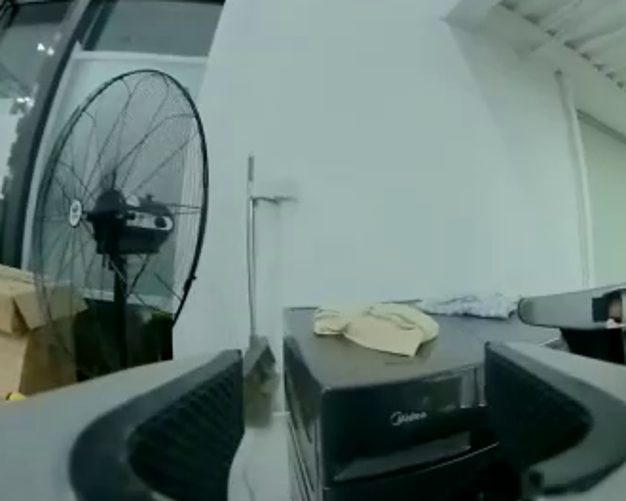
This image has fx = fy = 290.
<question>Find the depth of the surface at (492, 209). [millimeters] Digits only.</question>
<answer>1247</answer>
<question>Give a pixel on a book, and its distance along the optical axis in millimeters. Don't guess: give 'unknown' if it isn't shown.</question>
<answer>unknown</answer>
<question>Give a pixel on any machine, and its distance along the optical axis in millimeters. Don't guess: give 'unknown' if it isn't shown.</question>
<answer>(372, 446), 320 mm</answer>
